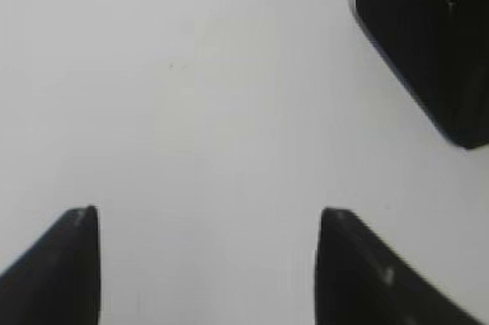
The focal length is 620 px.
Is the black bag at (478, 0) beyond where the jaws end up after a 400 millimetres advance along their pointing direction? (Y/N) N
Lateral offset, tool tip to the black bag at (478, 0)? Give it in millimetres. 152 millimetres to the right
